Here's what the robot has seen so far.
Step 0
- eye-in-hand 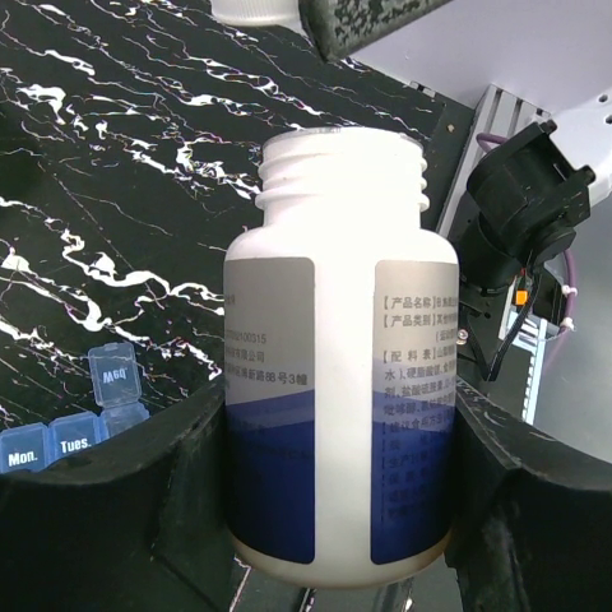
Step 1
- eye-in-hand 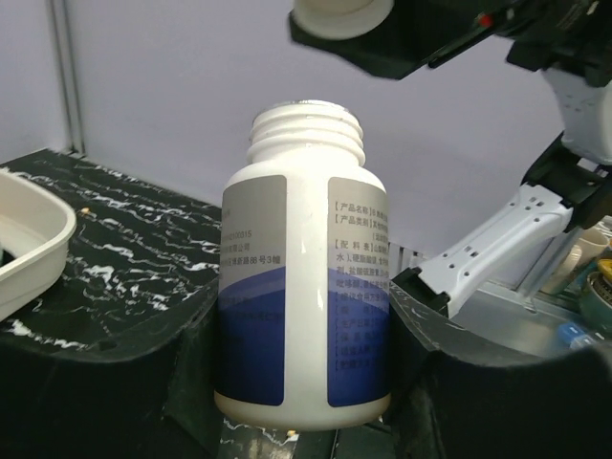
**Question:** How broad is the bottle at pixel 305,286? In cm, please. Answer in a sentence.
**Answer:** It's about 4.6 centimetres across.

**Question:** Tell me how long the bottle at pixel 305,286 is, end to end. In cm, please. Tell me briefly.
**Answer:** Approximately 8.4 centimetres.

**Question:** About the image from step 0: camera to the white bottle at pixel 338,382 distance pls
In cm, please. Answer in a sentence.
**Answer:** That's 9.1 centimetres.

